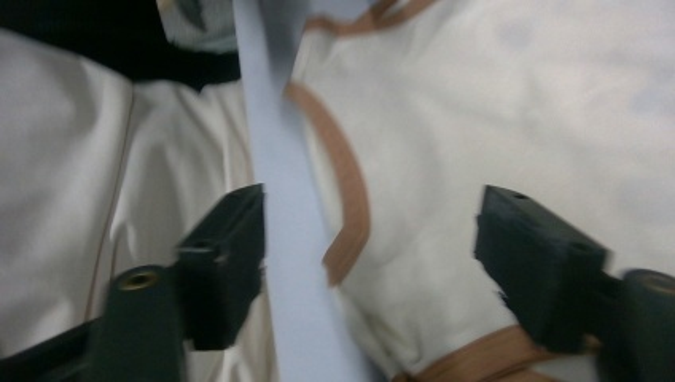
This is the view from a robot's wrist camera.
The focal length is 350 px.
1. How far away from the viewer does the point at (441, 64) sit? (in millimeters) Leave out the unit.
200
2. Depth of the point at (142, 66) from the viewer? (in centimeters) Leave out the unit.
28.7
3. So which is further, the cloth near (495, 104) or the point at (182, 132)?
point at (182, 132)
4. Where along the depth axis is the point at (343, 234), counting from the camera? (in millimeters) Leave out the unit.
162
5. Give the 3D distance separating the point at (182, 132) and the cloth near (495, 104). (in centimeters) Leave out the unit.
20.5
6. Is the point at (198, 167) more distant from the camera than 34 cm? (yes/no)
No.
